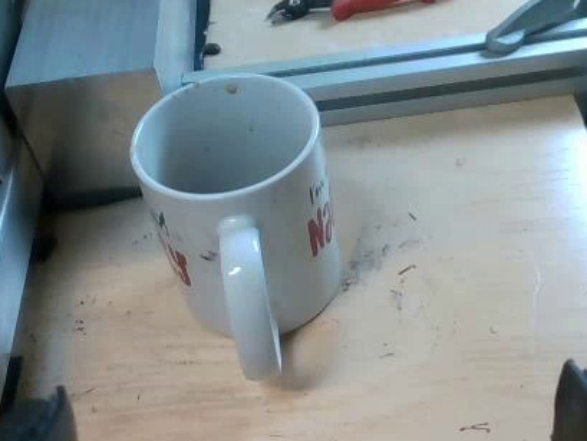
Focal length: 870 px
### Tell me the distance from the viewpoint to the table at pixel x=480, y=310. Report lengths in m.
0.408 m

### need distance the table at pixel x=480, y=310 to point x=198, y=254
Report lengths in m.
0.135 m

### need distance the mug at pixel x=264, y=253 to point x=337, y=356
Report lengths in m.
0.066 m

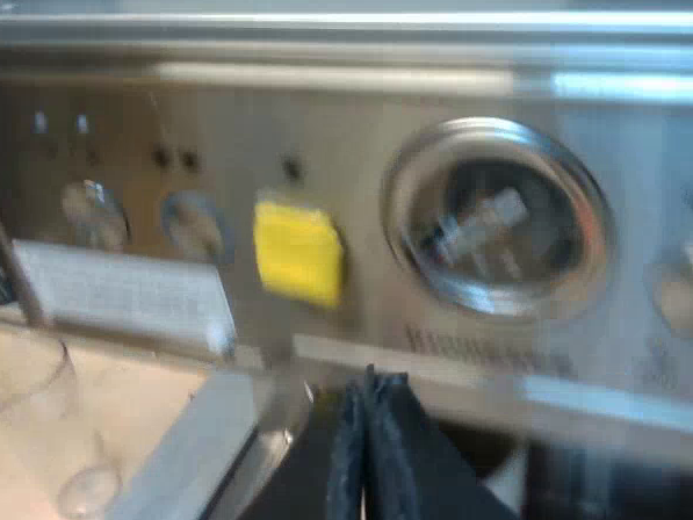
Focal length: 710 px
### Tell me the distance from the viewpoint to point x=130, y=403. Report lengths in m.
0.522 m

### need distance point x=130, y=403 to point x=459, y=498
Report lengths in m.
0.482 m

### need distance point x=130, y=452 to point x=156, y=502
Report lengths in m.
0.100 m

